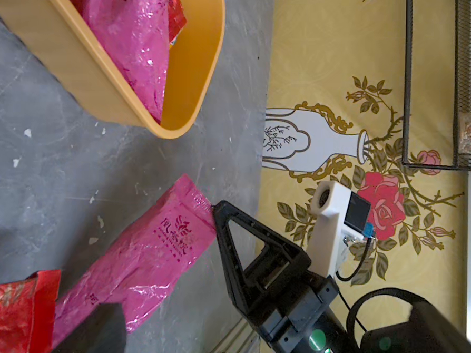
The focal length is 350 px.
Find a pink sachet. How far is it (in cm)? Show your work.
Position in the image: (136, 274)
Endpoints: (108, 249), (162, 300)
Apparent size = √((162 - 108)² + (300 - 249)²) = 74 px
Physical size ≈ 5.2 cm
Depth = focal length × physical size / apparent size = 350 × 5.2 / 74 = 24.6 cm
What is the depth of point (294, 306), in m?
0.26
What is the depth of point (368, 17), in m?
0.76
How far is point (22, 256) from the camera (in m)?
0.21
